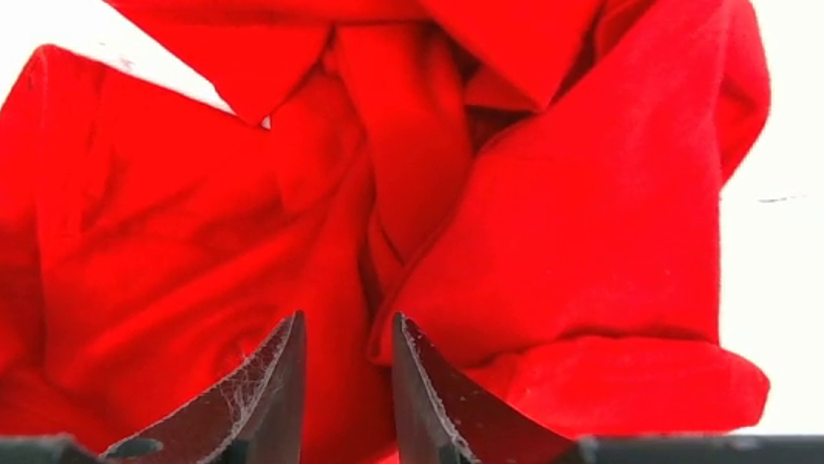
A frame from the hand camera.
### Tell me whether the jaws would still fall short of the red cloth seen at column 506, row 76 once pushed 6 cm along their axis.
No

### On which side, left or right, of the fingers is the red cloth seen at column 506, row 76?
Right

